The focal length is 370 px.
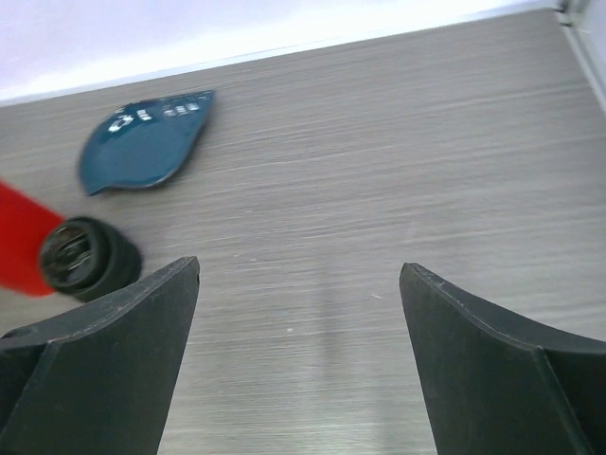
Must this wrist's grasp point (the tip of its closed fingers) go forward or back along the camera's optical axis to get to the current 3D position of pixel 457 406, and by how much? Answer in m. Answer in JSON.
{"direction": "back", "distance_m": 0.054}

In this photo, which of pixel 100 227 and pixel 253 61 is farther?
pixel 253 61

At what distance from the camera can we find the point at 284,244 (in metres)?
0.426

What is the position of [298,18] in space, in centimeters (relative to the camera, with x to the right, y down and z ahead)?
(-0.9, -31.0, 54.8)

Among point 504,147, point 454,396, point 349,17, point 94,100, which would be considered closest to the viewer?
point 454,396

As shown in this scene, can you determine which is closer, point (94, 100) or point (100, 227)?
point (100, 227)

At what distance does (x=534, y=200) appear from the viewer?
15.48 inches

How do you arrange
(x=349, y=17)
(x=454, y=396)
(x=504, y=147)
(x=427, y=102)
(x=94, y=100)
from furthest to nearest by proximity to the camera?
(x=94, y=100) → (x=349, y=17) → (x=427, y=102) → (x=504, y=147) → (x=454, y=396)

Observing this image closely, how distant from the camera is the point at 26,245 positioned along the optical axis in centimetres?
39.6

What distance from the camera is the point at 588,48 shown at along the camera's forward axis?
18.71 inches

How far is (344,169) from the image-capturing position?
455 millimetres

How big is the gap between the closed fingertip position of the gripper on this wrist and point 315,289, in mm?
251

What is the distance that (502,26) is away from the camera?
0.510 meters

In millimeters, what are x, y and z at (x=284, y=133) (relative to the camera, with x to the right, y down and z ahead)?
(-27, -126, 497)

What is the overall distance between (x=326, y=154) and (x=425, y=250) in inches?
6.76

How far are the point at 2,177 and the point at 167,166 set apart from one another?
0.291 metres

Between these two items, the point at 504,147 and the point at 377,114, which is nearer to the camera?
the point at 504,147

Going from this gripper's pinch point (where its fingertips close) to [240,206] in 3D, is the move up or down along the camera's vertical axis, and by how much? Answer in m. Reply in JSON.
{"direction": "up", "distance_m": 0.044}

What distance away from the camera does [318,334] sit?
0.375 m

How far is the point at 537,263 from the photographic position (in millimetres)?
365

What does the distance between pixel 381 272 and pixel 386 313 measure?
4.3 cm

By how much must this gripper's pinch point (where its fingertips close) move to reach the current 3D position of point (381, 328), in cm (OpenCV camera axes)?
(7.8, 8.2, 21.6)

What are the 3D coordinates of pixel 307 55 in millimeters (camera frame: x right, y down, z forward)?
(4, -258, 555)

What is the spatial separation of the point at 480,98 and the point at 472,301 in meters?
0.444

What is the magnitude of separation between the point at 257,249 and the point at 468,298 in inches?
13.45

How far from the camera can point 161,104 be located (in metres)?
0.524

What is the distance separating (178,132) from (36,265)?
0.783 ft
